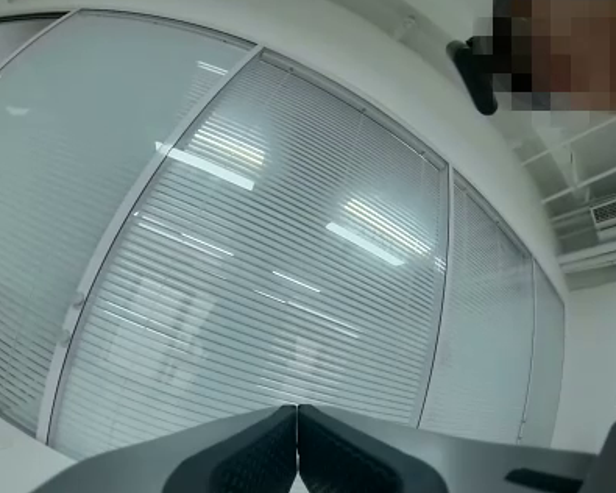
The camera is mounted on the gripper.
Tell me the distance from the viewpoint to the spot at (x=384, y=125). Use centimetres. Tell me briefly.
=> Close to 108.9 cm.
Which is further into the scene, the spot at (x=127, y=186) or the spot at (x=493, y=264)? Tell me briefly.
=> I think the spot at (x=493, y=264).
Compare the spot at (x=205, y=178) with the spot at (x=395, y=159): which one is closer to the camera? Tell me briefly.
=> The spot at (x=205, y=178), I think.
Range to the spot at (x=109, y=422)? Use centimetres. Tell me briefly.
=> Around 34.2 cm.
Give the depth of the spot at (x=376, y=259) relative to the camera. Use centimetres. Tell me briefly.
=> 78.7 cm from the camera.
